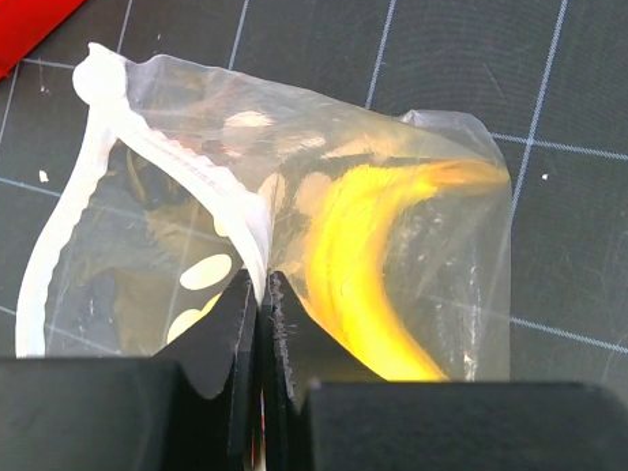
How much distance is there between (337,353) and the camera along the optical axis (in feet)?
0.293

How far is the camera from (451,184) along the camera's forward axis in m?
0.342

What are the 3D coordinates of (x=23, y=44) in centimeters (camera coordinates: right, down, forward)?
(-24.5, -16.2, 42.4)

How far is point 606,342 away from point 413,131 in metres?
0.168

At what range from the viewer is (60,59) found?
43.5 cm

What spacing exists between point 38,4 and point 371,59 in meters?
0.264

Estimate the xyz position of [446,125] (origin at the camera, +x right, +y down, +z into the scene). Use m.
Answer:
(0.084, -0.071, 0.349)

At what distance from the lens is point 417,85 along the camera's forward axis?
355mm

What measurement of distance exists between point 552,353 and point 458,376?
0.184ft

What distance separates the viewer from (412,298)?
0.337 meters

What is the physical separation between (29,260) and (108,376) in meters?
0.456

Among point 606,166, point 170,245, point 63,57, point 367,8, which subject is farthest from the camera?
point 63,57

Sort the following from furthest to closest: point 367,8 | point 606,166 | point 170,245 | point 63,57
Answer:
point 63,57 → point 170,245 → point 367,8 → point 606,166

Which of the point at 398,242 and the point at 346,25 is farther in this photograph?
the point at 346,25

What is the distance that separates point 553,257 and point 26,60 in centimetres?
44.5

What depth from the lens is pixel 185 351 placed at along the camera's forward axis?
85mm

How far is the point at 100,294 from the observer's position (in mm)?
413

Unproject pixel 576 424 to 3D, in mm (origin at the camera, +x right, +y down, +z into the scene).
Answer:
(16, 11, 34)

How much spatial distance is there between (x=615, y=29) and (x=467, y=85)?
0.285ft

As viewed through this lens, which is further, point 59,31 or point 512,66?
point 59,31

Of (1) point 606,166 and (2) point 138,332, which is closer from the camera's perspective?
(1) point 606,166

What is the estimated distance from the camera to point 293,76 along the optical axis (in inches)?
14.91

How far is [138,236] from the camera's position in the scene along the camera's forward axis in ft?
1.335
